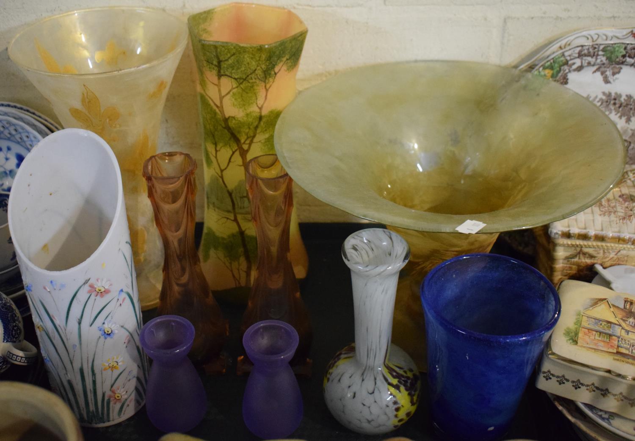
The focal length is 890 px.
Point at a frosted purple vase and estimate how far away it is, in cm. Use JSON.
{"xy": [172, 375], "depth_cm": 85.7}
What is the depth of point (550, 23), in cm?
102.3
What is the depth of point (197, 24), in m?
0.94
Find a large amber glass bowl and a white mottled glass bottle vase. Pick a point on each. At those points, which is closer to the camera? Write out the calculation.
Large amber glass bowl: at (447, 157), depth ≈ 96.5 cm
White mottled glass bottle vase: at (373, 359), depth ≈ 85.2 cm
Compare the depths: 85.2 < 96.5
Closer to the camera: white mottled glass bottle vase
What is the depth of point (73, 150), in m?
0.86
